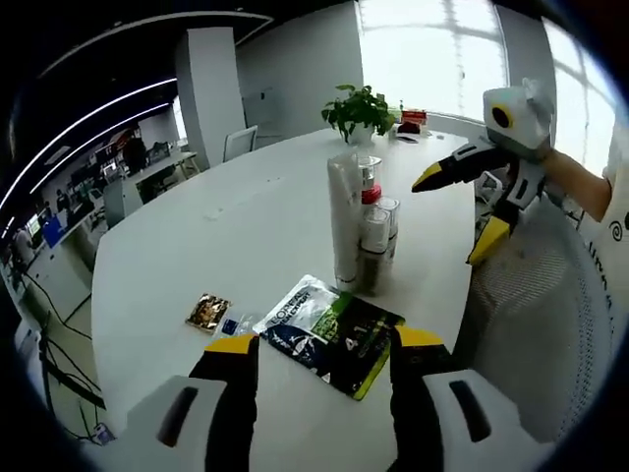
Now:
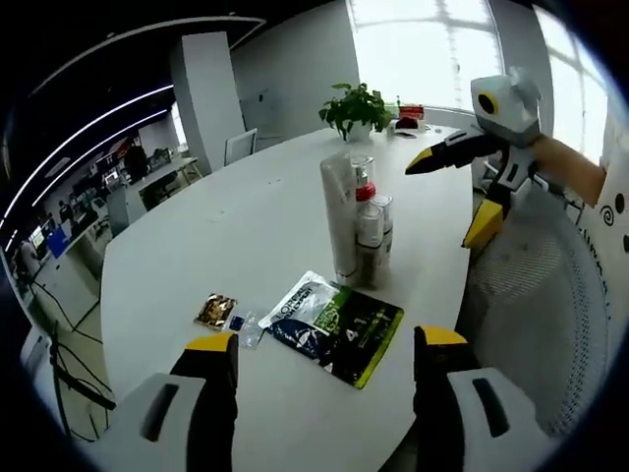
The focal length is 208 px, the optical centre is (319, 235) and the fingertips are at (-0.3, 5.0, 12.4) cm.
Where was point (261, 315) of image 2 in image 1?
[256, 319]
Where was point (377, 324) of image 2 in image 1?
[378, 332]
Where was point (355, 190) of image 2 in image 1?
[361, 192]
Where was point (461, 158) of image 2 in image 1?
[470, 173]
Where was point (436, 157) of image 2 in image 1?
[445, 173]
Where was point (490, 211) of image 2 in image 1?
[498, 229]
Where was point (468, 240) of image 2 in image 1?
[473, 257]
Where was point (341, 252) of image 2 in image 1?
[343, 256]
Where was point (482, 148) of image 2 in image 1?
[490, 162]
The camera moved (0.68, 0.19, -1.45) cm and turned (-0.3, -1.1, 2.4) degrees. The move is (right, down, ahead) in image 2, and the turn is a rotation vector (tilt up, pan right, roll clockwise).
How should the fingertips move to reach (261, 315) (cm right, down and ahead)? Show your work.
In image 1: (256, 319)
Lens distortion: small
With the camera's turn undone = (256, 319) rotated by (0.3, 1.1, -2.4) degrees = (264, 320)
Disparity in y = 320 − 315 = 5 px, too small to triangulate
Depth ≈ 27.4 cm
Right of the camera ≈ -8.3 cm
Down from the camera ≈ 11.4 cm
From the fingertips = (right, down, depth) − fingertips = (-8.3, 11.4, 27.4) − (-0.3, 5.0, 12.4) = (-8.0, 6.4, 15.0) cm
Would closing now pinch that exact spot? no
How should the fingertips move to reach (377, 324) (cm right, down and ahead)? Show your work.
In image 1: (378, 332)
Lens distortion: too large to triangulate
Depth ≈ 23.6 cm
Right of the camera ≈ 7.3 cm
Down from the camera ≈ 11.0 cm
From the fingertips = (right, down, depth) − fingertips = (7.3, 11.0, 23.6) − (-0.3, 5.0, 12.4) = (7.6, 6.0, 11.2) cm
Would closing now pinch that exact spot? no
